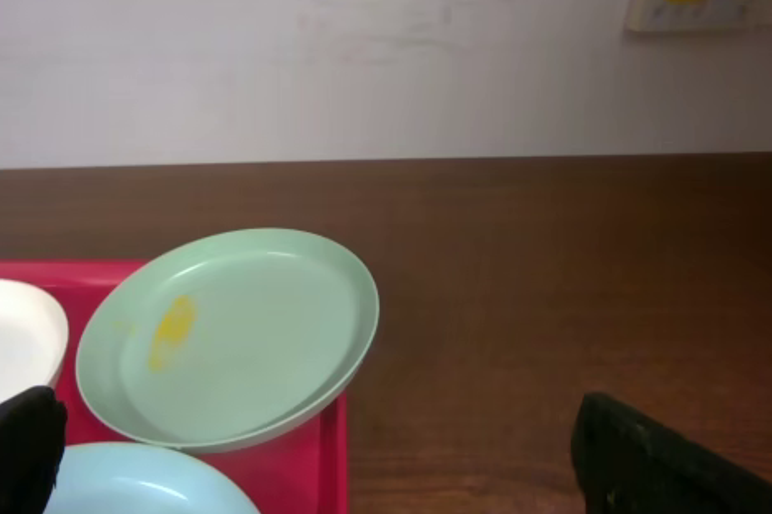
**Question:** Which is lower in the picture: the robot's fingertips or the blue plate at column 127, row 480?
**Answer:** The blue plate at column 127, row 480 is lower in the picture.

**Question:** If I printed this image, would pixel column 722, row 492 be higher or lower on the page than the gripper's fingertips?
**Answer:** Pixel column 722, row 492 is lower in the image.

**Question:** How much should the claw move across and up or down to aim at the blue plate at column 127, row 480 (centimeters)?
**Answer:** 9.2 centimetres left and 15.1 centimetres down should do it.

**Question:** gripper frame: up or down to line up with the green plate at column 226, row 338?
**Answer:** To aim directly at the green plate at column 226, row 338, the end effector must shift, in its own frame, down.

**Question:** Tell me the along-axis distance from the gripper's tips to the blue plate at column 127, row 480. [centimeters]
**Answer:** 11.0 centimetres ahead.

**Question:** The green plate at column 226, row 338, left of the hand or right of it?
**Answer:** The green plate at column 226, row 338? left.

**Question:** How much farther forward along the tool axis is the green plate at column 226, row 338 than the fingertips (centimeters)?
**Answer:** 21.3 centimetres.

